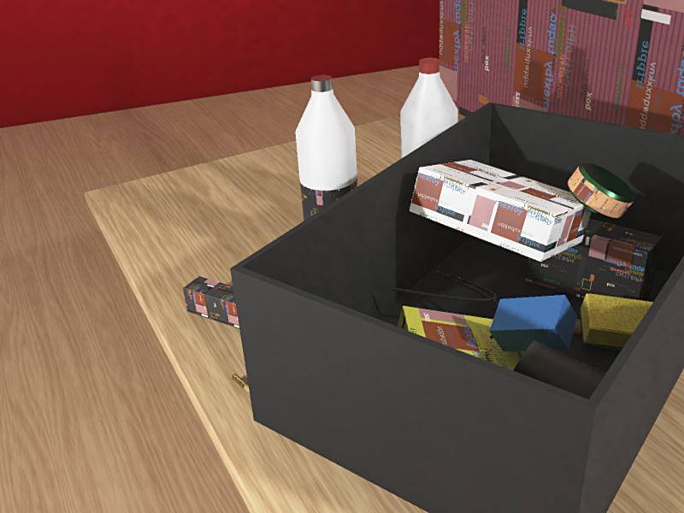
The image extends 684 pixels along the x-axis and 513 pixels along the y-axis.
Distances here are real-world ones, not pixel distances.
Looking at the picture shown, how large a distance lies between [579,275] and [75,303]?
1784 mm

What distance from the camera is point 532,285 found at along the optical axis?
1124 mm

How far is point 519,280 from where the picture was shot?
1.138 metres

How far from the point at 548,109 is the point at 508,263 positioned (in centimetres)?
46.6

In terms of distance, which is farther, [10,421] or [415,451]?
[10,421]

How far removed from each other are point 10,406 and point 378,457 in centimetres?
151.1

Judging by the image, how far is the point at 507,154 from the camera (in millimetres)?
1212

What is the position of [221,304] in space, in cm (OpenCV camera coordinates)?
(-17.5, 7.0, 107.0)

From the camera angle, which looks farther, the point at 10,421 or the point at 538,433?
the point at 10,421

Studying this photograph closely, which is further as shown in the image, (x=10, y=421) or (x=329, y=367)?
(x=10, y=421)

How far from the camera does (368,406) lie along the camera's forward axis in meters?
0.757

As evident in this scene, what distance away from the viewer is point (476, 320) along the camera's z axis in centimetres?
92.5

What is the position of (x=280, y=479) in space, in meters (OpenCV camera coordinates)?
(-0.069, 0.249, 0.827)

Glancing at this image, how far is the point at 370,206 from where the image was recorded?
3.206ft

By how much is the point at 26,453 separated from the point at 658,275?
4.930 ft

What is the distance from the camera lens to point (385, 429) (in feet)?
2.486

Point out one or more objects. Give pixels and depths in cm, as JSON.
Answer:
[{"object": "sponge", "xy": [610, 320], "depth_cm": 95.9}, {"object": "box", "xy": [602, 263], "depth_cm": 103.7}, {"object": "block", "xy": [533, 322], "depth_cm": 81.6}]

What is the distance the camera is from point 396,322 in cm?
106.2
